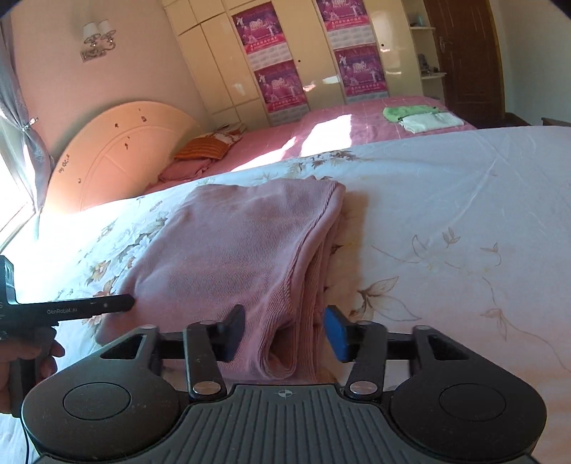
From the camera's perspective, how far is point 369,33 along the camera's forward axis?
1.625 meters

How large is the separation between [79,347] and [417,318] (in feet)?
1.308

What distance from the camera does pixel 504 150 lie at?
0.275 m

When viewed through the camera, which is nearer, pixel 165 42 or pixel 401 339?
pixel 401 339

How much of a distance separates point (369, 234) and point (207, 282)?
16.0 centimetres

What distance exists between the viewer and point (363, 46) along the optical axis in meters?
1.718

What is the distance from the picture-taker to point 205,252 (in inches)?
10.87

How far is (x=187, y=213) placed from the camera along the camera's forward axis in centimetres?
33.9

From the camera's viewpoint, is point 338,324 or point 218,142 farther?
point 218,142

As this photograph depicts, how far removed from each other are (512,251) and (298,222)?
8.37 inches

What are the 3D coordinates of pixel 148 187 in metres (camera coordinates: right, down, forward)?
(-0.937, -0.399, 1.610)

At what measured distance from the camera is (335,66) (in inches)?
75.03

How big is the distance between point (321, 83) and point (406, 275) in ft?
7.743

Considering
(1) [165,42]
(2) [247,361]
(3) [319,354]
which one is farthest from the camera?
(1) [165,42]

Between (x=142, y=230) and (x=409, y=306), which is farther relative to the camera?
(x=142, y=230)

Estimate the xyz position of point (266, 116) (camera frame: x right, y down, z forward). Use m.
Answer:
(-0.182, -1.242, 2.334)

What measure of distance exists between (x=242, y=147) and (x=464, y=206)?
1.736 m

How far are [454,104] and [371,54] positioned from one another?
1149 millimetres

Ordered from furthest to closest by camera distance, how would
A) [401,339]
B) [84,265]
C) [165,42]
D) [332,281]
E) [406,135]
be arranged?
[165,42] → [406,135] → [84,265] → [332,281] → [401,339]

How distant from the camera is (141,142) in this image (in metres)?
1.541

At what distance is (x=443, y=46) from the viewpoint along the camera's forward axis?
1743 millimetres

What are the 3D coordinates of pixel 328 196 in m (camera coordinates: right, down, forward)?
(0.047, -0.055, 0.286)

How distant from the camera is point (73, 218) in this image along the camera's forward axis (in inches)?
29.48
